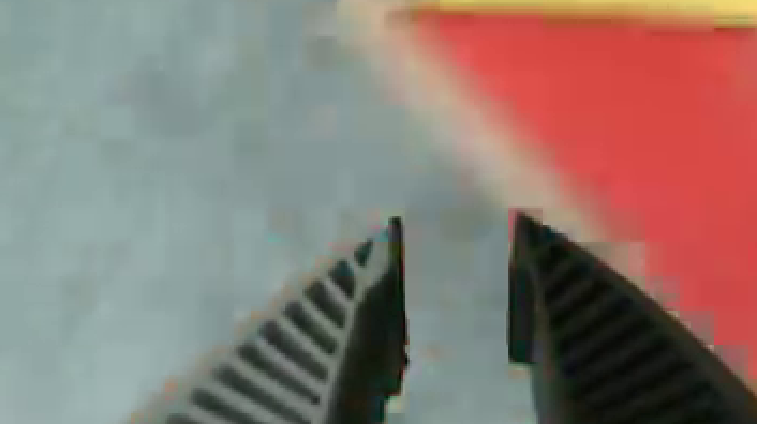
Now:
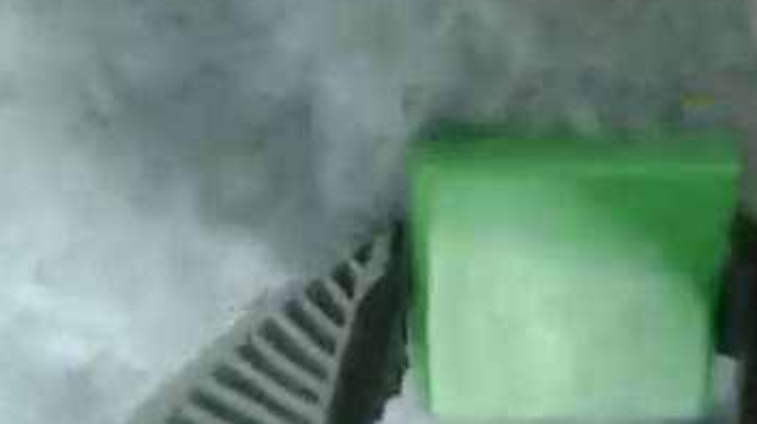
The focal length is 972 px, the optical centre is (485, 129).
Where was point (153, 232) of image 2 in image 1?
[180, 351]
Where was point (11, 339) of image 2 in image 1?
[93, 422]
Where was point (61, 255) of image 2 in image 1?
[128, 365]
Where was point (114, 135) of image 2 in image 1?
[164, 288]
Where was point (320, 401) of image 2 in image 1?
on the gripper
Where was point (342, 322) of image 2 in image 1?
on the gripper
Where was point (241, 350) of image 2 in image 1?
on the gripper
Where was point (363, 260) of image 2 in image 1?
on the gripper
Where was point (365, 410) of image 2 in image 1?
on the gripper
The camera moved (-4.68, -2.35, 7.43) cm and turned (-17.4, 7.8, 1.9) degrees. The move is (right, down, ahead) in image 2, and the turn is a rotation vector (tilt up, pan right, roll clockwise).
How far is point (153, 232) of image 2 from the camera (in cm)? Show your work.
Same point in image 1: (180, 351)
Lens distortion: small
Without the rotation = (180, 351) rotated by (17.4, -7.8, -1.9) degrees = (39, 68)
Disparity in y = 68 - 232 = -164 px
Pixels from centre = 68 - 129 = -61 px
Depth = (focal length × move down - pixels from centre × move ahead) / disparity = (972 × (-2.35) - (-61) × 7.43) / (-164) = (-2284.2 - (-453.23)) / (-164) = -1830.97 / (-164) = 11.2 cm
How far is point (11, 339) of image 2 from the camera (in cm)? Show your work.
Same point in image 1: (93, 422)
Lens distortion: small
Without the rotation = (93, 422) rotated by (17.4, -7.8, -1.9) degrees = (-43, 142)
Disparity in y = 142 - 339 = -197 px
Pixels from centre = 142 - 129 = 13 px
Depth = (focal length × move down - pixels from centre × move ahead) / disparity = (972 × (-2.35) - 13 × 7.43) / (-197) = (-2284.2 - 96.59) / (-197) = -2380.79 / (-197) = 12.1 cm
